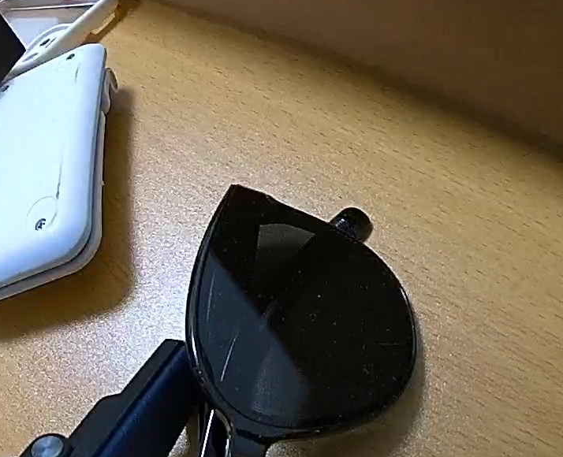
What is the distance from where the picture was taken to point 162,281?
0.469 feet

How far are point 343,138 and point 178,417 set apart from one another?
10.1cm

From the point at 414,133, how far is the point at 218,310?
8.8cm

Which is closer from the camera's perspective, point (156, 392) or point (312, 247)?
point (156, 392)

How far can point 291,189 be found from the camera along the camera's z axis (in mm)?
151

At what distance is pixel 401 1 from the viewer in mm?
128

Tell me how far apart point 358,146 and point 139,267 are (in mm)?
80

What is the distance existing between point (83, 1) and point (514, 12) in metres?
0.26

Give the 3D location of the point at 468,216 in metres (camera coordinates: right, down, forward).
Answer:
(0.054, -0.003, 0.132)

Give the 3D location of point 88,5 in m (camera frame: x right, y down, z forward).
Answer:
(-0.126, -0.131, 0.260)

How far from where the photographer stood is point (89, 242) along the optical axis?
0.14m

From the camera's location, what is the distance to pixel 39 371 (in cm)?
13.5

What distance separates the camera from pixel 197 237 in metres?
0.15

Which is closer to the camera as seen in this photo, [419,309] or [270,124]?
[419,309]

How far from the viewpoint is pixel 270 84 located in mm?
181

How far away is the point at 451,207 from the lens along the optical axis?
13.5 centimetres

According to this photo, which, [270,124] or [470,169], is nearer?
[470,169]
